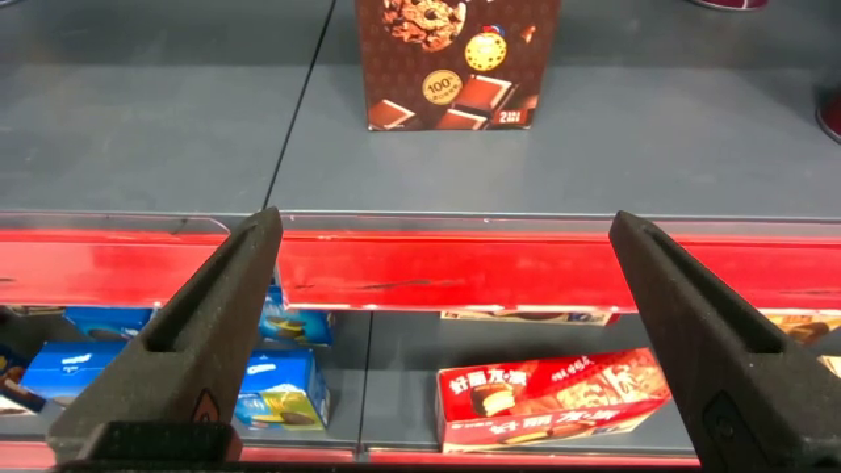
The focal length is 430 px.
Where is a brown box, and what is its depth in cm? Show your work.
Position in the image: (457, 59)
Edge pixels: (362, 65), (545, 65)
Size in the image = 545 - 362 = 183 px
Actual size ≈ 8.8 cm
Distance from the camera = focal length * actual size / size in the image = 430 * 8.8 / 183 = 20.7 cm
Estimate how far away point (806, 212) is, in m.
0.193
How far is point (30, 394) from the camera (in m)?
0.515
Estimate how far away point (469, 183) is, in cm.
20.8
